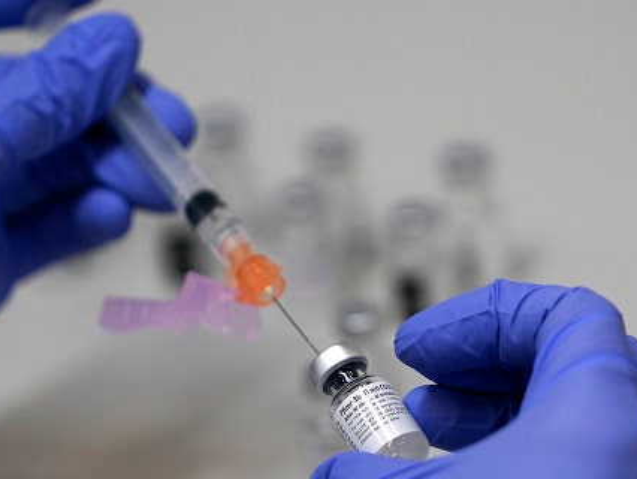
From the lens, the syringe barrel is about 47.0cm away.
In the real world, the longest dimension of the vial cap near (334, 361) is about 1.2cm.
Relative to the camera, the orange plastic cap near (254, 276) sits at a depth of 42.8cm.
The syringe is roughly 1.0cm across.
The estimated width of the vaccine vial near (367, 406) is 1.5cm.
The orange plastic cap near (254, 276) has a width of 1.3cm.
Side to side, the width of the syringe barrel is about 1.1cm.
